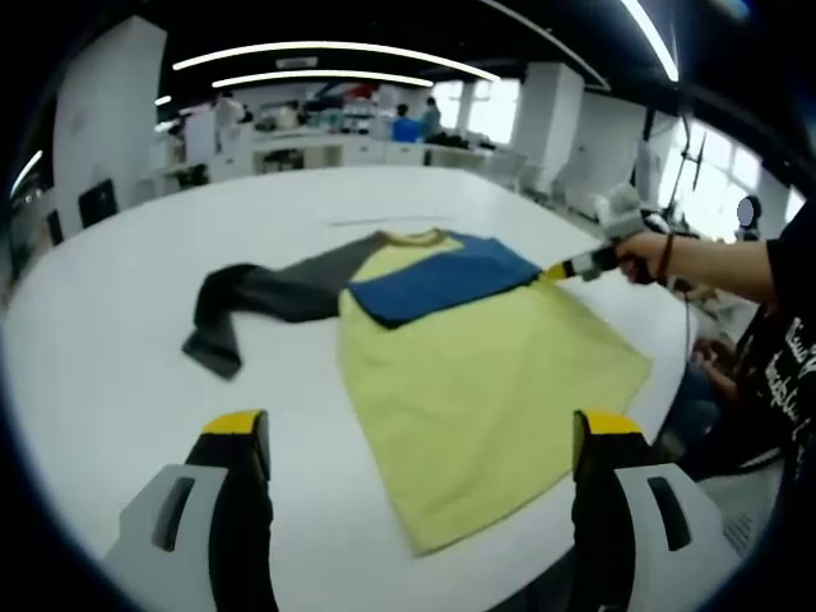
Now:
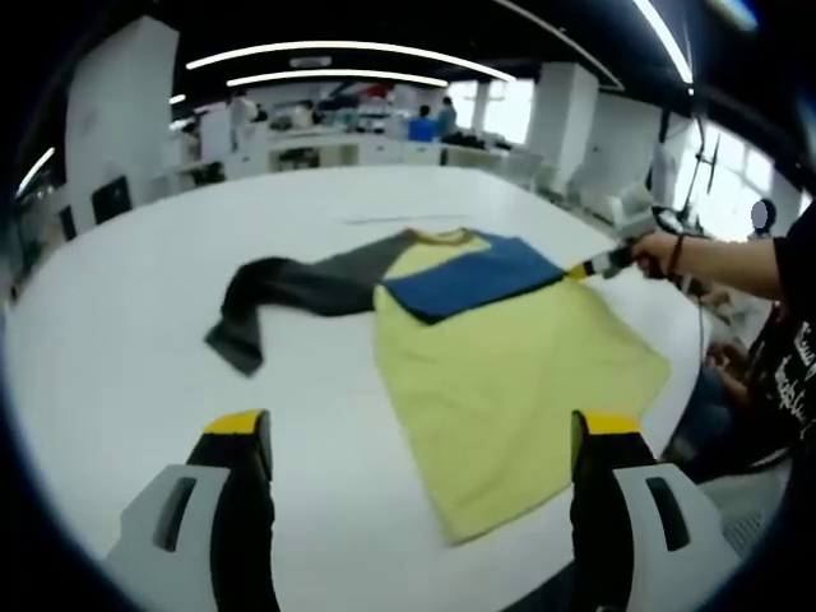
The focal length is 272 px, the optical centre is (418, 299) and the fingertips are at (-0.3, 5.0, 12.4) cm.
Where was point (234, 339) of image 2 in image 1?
[211, 346]
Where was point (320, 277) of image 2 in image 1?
[286, 283]
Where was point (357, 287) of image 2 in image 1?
[323, 292]
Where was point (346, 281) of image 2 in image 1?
[312, 286]
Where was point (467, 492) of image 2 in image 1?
[434, 501]
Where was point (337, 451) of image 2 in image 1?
[305, 458]
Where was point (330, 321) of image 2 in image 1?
[297, 327]
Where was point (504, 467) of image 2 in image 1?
[474, 474]
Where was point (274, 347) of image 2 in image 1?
[250, 352]
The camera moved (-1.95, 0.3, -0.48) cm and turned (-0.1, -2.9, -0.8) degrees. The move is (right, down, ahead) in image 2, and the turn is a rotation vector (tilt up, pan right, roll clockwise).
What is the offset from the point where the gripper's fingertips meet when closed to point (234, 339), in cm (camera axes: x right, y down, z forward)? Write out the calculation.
Same point in image 1: (211, 346)
Lens distortion: too large to triangulate
Estimated depth ≈ 22.5 cm
Right of the camera ≈ -18.5 cm
Down from the camera ≈ 4.0 cm
Offset = (right, down, depth) − fingertips = (-18.5, 4.0, 22.5) − (-0.3, 5.0, 12.4) = (-18.2, -1.0, 10.1) cm
Between the fingers? no
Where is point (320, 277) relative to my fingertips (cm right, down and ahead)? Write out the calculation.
Same point in image 1: (286, 283)
Lens distortion: too large to triangulate
Estimated depth ≈ 30.3 cm
Right of the camera ≈ -11.5 cm
Down from the camera ≈ -2.6 cm
Offset = (right, down, depth) − fingertips = (-11.5, -2.6, 30.3) − (-0.3, 5.0, 12.4) = (-11.2, -7.6, 17.9) cm
Between the fingers? no
